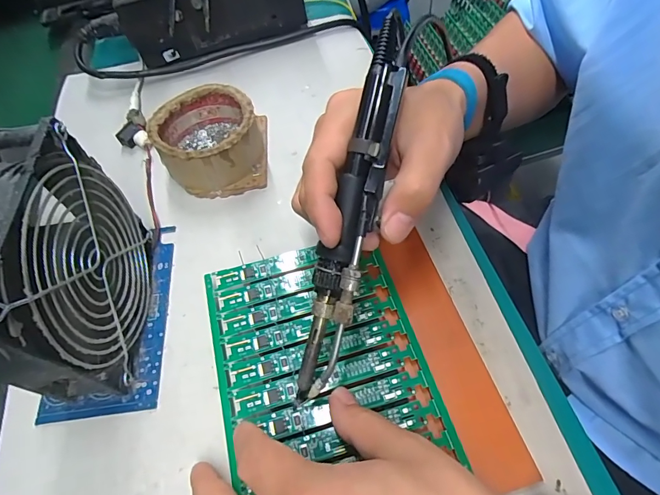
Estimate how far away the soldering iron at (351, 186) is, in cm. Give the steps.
Opposite edges: (397, 15), (303, 402)
Real span parallel to the image plane ≈ 21.2 cm
Span in pixels = √((397 − 303)² + (402 − 15)²) = 398 px
Focal length ≈ 400 px
Depth = focal length × real span / span in pixels = 400 × 21.2 / 398 = 21.3 cm
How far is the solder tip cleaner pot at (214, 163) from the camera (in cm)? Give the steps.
Opposite edges: (145, 129), (267, 129)
Real span parallel to the image plane ≈ 10.1 cm
Span in pixels = 267 − 145 = 122 px
Depth = focal length × real span / span in pixels = 400 × 10.1 / 122 = 33.1 cm
